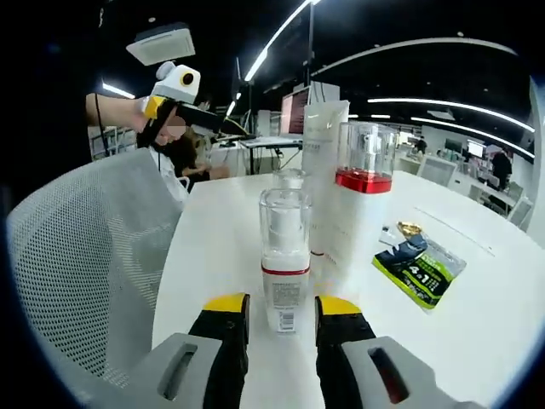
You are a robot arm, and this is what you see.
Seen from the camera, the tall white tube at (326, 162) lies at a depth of 15 centimetres.
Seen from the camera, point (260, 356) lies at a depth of 11 centimetres.
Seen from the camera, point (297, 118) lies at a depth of 75 centimetres.
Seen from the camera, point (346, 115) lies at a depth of 13 centimetres.
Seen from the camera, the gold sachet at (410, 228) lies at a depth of 30 centimetres.
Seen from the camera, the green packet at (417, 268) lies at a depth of 19 centimetres.
